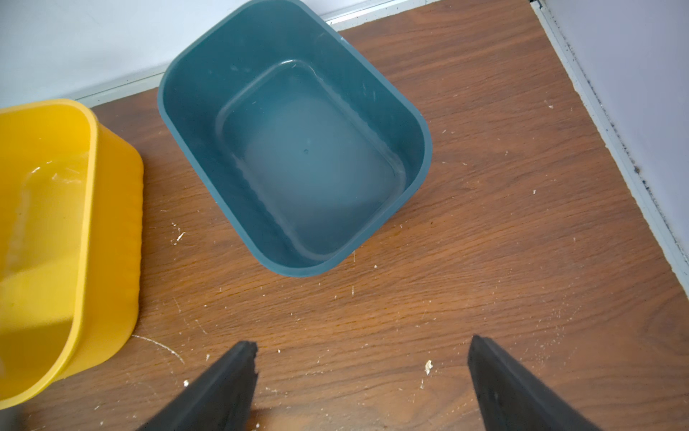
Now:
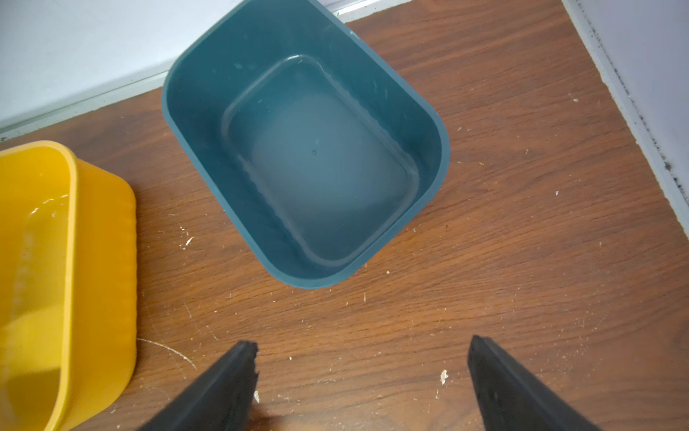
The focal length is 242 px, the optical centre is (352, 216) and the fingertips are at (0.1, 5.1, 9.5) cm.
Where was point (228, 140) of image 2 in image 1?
[222, 139]
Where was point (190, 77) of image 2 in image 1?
[187, 77]
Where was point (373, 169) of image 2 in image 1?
[362, 168]
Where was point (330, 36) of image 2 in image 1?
[323, 43]
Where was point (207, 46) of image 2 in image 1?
[204, 48]
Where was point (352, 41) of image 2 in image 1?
[344, 47]
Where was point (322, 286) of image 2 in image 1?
[310, 275]
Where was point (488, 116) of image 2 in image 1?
[470, 120]
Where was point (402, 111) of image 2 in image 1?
[389, 113]
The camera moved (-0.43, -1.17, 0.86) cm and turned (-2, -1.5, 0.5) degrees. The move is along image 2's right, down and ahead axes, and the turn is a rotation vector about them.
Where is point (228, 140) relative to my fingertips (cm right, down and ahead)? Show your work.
Match in image 1: (222, 139)
Lens distortion: small
With the camera's turn undone = (222, 139) rotated by (2, 1.5, -0.5) degrees = (228, 132)
Disparity in y = 132 - 140 = -8 px, too small to triangulate
Estimated depth ≈ 26.7 cm
Right of the camera ≈ -13.7 cm
Down from the camera ≈ -7.8 cm
From the fingertips = (right, down, depth) - fingertips = (-13.7, -7.8, 26.7) - (0.1, 5.1, 9.5) = (-13.8, -12.9, 17.2) cm
Would closing now pinch that exact spot? no
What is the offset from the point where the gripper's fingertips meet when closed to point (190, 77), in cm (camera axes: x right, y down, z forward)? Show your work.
Match in image 1: (187, 77)
Lens distortion: small
With the camera's turn undone = (187, 77) rotated by (2, 1.5, -0.5) degrees = (192, 70)
Disparity in y = 70 - 77 = -7 px, too small to triangulate
Estimated depth ≈ 23.0 cm
Right of the camera ≈ -15.5 cm
Down from the camera ≈ -12.3 cm
From the fingertips = (right, down, depth) - fingertips = (-15.5, -12.3, 23.0) - (0.1, 5.1, 9.5) = (-15.6, -17.4, 13.5) cm
Would closing now pinch that exact spot? no
